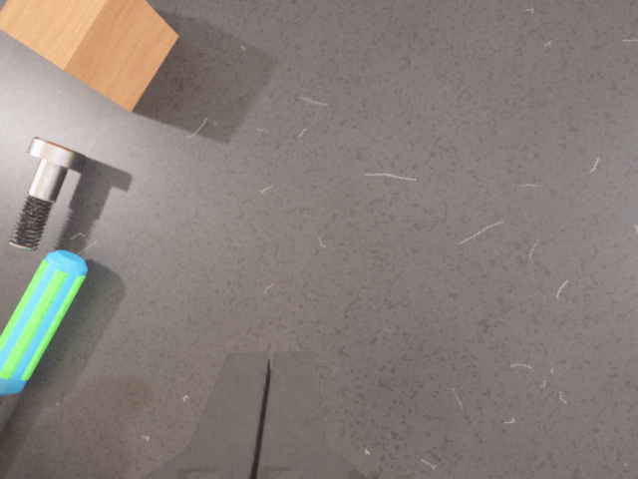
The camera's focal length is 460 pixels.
Relative to the camera, the screwdriver at (38, 317) sits at a depth of 19.4 centimetres.
Relative to the camera, the bolt at (44, 190) sits at a depth of 20.3 centimetres.
In this image, the depth of the cube at (95, 41) is roughly 18.0 centimetres.
The depth of point (470, 178) is 17.9 centimetres.
Point (213, 74) lies at roughly 20.9 centimetres from the camera.
The distance from the cube at (95, 41) to the bolt at (44, 190) is 6.9 centimetres.
